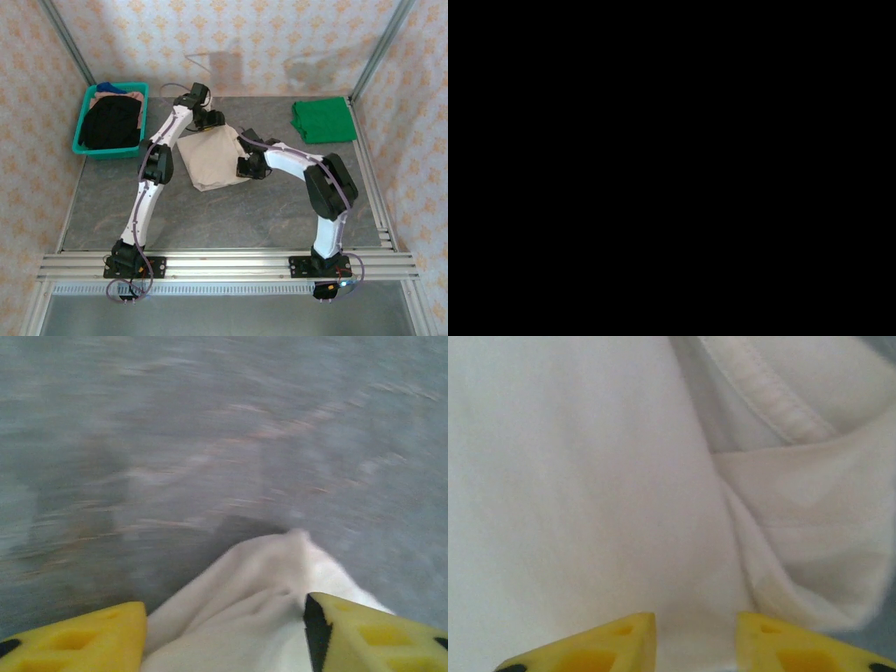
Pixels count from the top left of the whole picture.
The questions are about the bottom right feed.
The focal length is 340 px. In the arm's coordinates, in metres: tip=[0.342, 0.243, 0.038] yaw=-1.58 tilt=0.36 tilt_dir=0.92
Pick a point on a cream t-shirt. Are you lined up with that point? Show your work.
Cream t-shirt: at (544, 467)
Spot straight below the gripper: (708, 604)
Error right in the picture ≈ -0.059 m
Error up in the picture ≈ 0.039 m
Picture right, in the arm's axes = (cos(yaw), sin(yaw)) = (cos(-1.58), sin(-1.58)) = (-0.009, -1.000)
Picture up, in the arm's axes = (-sin(yaw), cos(yaw)) = (1.000, -0.009)
Move = error right · picture right + error up · picture up = -0.059 · (-0.009, -1.000) + 0.039 · (1.000, -0.009) = (0.040, 0.059) m
New position = tip + move = (0.342, 0.243) + (0.040, 0.059) = (0.382, 0.302) m
Length of the move = √(0.040² + 0.059²) = 0.071 m
Lined up (within 0.02 m)? 0.071 ≥ 0.02, so no
